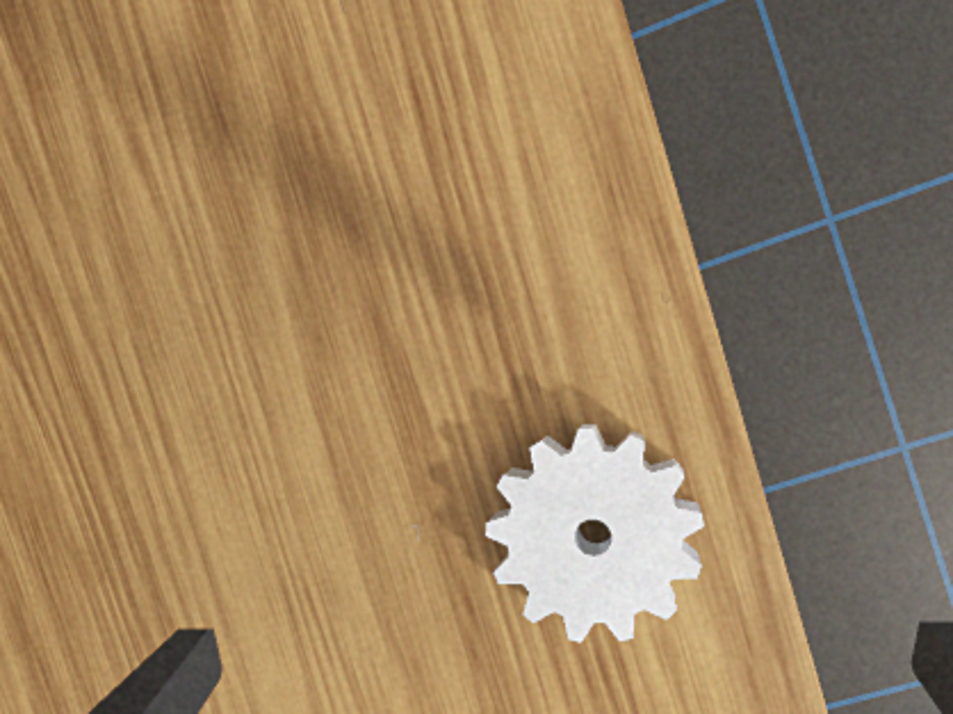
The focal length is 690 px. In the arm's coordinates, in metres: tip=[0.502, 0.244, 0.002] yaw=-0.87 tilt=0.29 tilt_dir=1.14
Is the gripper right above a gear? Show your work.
Gear: pixel (580, 562)
Spot straight below the gripper: (595, 543)
Gap right in the picture ≈ -0.003 m
Gap up in the picture ≈ -0.002 m
Picture right, in the arm's axes = (cos(yaw), sin(yaw)) = (cos(-0.87), sin(-0.87)) = (0.645, -0.764)
Picture up, in the arm's axes = (-sin(yaw), cos(yaw)) = (0.764, 0.645)
Move = gap right × picture right + gap up × picture up = -0.003 × (0.645, -0.764) + (-0.002) × (0.764, 0.645) = (-0.003, 0.001) m
Target = tip + move = (0.502, 0.244) + (-0.003, 0.001) = (0.499, 0.245) m
Length of the move = √((-0.003)² + 0.001²) = 0.003 m
Lined up (within 0.02 m)? 0.003 < 0.02, so yes
